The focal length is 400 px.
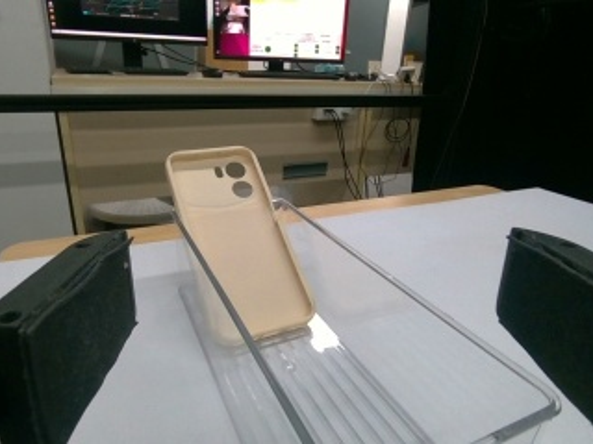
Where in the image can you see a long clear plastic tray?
[473,333]

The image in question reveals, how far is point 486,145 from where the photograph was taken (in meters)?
1.610

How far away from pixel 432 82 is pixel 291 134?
56.2 centimetres

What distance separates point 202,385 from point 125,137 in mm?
1277

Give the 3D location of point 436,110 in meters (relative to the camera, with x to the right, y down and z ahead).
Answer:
(0.526, -0.424, 1.551)

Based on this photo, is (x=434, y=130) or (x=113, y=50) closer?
(x=434, y=130)

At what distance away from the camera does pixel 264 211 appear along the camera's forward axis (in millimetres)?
342

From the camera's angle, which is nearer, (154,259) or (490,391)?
(490,391)

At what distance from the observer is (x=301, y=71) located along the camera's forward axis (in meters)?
1.943

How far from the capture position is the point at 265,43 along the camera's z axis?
1787mm

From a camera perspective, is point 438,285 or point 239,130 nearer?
point 438,285

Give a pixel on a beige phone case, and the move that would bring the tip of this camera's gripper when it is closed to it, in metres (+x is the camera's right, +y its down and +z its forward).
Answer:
[243, 243], offset (-0.045, 0.010, 0.207)

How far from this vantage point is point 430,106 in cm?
150.8

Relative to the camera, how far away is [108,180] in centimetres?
136.6

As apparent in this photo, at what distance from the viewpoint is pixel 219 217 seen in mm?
327

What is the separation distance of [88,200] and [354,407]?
54.03 inches

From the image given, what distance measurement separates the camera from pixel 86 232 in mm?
1383

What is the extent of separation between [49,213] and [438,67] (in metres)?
1.462

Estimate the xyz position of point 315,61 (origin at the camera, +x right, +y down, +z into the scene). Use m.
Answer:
(0.090, -0.761, 1.912)
